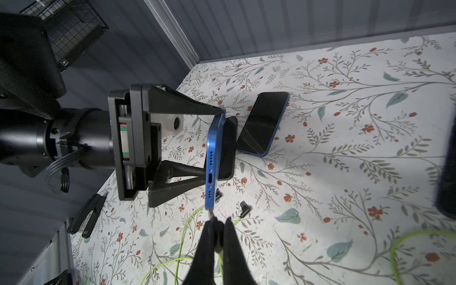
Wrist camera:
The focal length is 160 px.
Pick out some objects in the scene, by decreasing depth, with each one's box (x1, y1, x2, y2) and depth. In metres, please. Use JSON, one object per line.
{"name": "black stapler", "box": [67, 194, 106, 238], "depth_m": 0.451}
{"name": "black smartphone", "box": [236, 92, 289, 157], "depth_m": 0.319}
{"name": "black smartphone", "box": [218, 116, 238, 180], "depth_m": 0.313}

